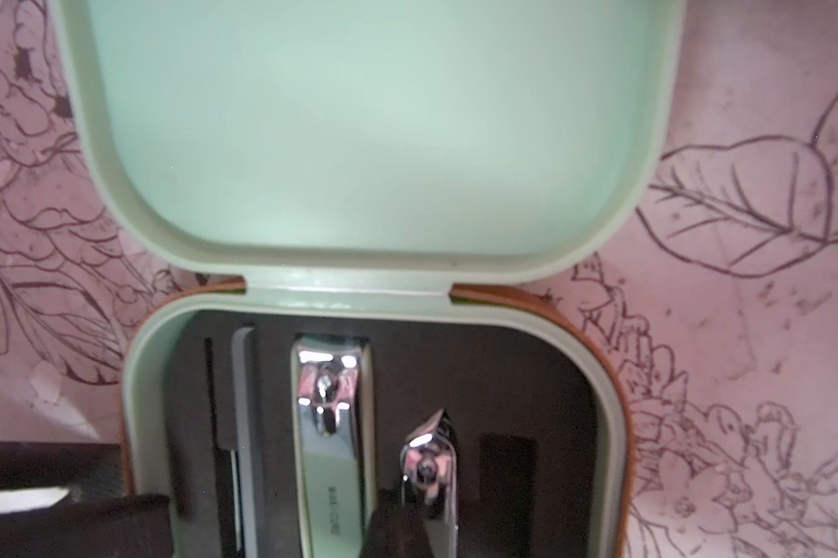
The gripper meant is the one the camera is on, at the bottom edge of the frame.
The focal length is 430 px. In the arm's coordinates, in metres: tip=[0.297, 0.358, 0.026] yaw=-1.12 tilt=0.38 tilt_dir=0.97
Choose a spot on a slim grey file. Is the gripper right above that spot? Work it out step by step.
Slim grey file: pixel (247, 443)
Spot straight below the gripper: (408, 491)
Offset right in the picture ≈ -0.035 m
Offset up in the picture ≈ 0.017 m
Picture right, in the arm's axes = (cos(yaw), sin(yaw)) = (cos(-1.12), sin(-1.12)) = (0.436, -0.900)
Picture up, in the arm's axes = (-sin(yaw), cos(yaw)) = (0.900, 0.436)
Move = offset right × picture right + offset up × picture up = -0.035 × (0.436, -0.900) + 0.017 × (0.900, 0.436) = (0.000, 0.039) m
Goal = tip + move = (0.297, 0.358) + (0.000, 0.039) = (0.297, 0.397) m
Distance to move = √(0.000² + 0.039²) = 0.039 m
Lined up (within 0.02 m)? 0.039 ≥ 0.02, so no
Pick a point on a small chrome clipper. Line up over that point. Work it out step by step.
Small chrome clipper: pixel (430, 463)
Spot straight below the gripper: (408, 491)
Offset right in the picture ≈ 0.008 m
Offset up in the picture ≈ 0.016 m
Picture right, in the arm's axes = (cos(yaw), sin(yaw)) = (cos(-1.12), sin(-1.12)) = (0.436, -0.900)
Picture up, in the arm's axes = (-sin(yaw), cos(yaw)) = (0.900, 0.436)
Move = offset right × picture right + offset up × picture up = 0.008 × (0.436, -0.900) + 0.016 × (0.900, 0.436) = (0.018, 0.000) m
Goal = tip + move = (0.297, 0.358) + (0.018, 0.000) = (0.315, 0.358) m
Distance to move = √(0.018² + 0.000²) = 0.018 m
Lined up before the move (within 0.02 m)? 0.018 < 0.02, so yes
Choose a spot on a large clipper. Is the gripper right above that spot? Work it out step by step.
Large clipper: pixel (333, 443)
Spot straight below the gripper: (408, 491)
Offset right in the picture ≈ -0.014 m
Offset up in the picture ≈ 0.020 m
Picture right, in the arm's axes = (cos(yaw), sin(yaw)) = (cos(-1.12), sin(-1.12)) = (0.436, -0.900)
Picture up, in the arm's axes = (-sin(yaw), cos(yaw)) = (0.900, 0.436)
Move = offset right × picture right + offset up × picture up = -0.014 × (0.436, -0.900) + 0.020 × (0.900, 0.436) = (0.012, 0.021) m
Goal = tip + move = (0.297, 0.358) + (0.012, 0.021) = (0.309, 0.379) m
Distance to move = √(0.012² + 0.021²) = 0.024 m
Lined up (within 0.02 m)? 0.024 ≥ 0.02, so no
